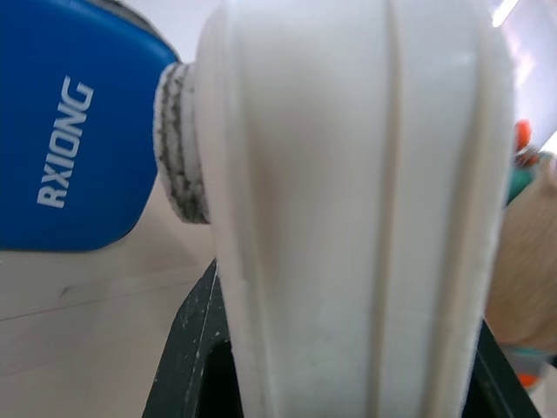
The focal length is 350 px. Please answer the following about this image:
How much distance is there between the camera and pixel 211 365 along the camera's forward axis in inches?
2.36

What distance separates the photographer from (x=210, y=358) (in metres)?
0.06

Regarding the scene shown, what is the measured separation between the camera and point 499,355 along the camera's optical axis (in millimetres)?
65

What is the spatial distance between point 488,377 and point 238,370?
0.05m

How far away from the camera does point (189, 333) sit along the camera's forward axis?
0.208 ft

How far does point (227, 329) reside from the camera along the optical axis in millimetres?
63

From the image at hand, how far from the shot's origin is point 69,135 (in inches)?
8.77

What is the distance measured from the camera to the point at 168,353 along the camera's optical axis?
0.200 ft

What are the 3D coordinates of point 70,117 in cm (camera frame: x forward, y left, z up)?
(21.7, 13.3, 6.0)

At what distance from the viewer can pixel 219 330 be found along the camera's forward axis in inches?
2.47

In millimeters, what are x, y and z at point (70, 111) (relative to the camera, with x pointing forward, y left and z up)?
(215, 132, 62)

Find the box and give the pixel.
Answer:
(348,219)
